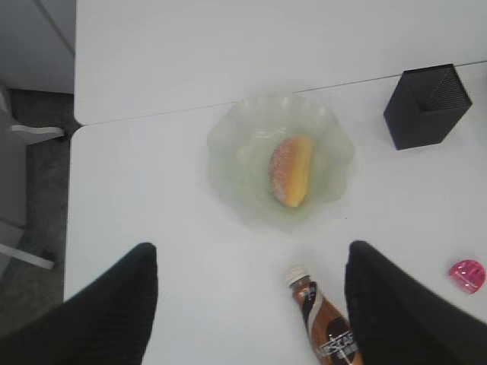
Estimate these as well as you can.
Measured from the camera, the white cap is 496 millimeters away.
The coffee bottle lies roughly 379 millimeters from the fingertips.
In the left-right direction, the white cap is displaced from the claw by 65 millimeters right.
